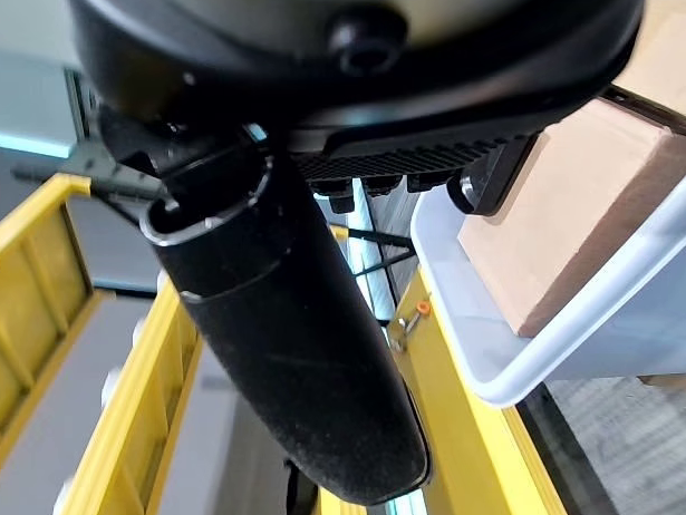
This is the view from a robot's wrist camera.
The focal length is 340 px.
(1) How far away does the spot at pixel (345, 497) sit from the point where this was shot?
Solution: 8.9cm
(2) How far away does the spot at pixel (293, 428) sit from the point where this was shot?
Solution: 7.2cm
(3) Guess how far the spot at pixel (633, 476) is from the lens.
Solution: 64.8cm
